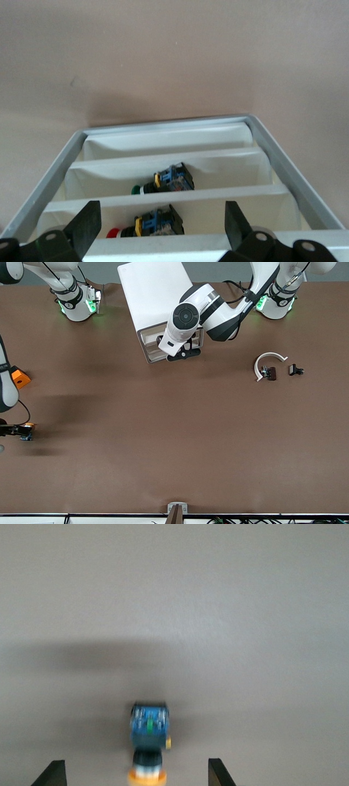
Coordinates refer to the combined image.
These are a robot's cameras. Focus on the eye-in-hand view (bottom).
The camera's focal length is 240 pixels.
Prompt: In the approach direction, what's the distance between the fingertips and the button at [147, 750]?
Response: 6.8 centimeters

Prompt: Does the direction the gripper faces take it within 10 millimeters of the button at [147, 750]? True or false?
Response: false

